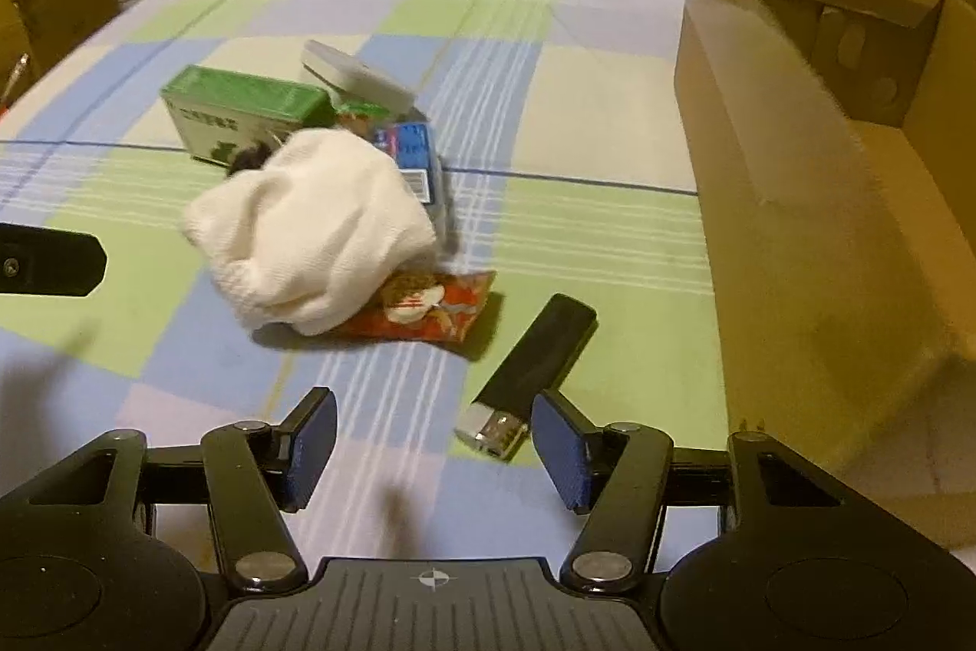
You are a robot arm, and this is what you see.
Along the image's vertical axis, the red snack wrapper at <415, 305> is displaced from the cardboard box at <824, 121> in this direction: down.
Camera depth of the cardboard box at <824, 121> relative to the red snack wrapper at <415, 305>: closer.
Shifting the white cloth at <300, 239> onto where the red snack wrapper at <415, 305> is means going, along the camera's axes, 46 mm right, 27 mm down and 12 mm forward.
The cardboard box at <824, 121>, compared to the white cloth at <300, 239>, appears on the right side in the image.
